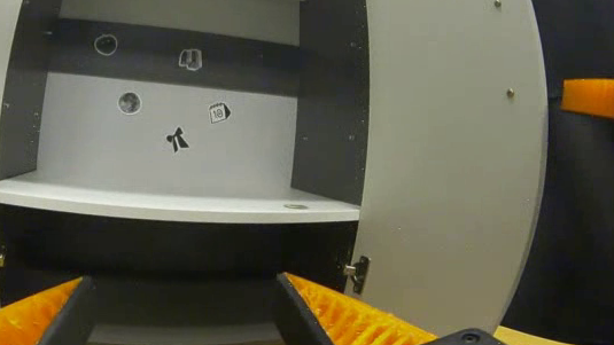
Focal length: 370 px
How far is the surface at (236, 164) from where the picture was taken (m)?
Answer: The surface at (236, 164) sits 0.666 m from the camera.
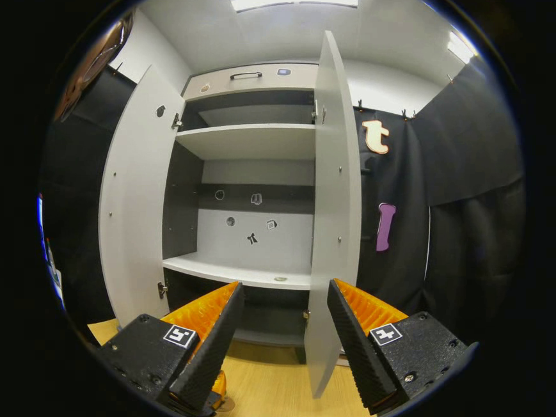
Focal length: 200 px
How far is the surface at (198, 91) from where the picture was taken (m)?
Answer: The surface at (198, 91) sits 0.503 m from the camera.
